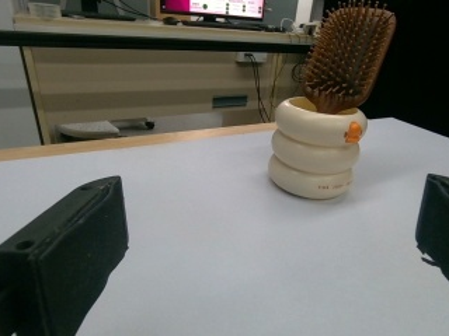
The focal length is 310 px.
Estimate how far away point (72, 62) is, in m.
1.228
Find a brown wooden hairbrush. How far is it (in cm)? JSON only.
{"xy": [348, 55], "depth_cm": 33.4}
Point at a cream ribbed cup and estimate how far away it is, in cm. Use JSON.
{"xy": [317, 149], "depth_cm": 32.1}
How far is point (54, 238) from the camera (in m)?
0.059
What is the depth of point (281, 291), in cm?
22.5
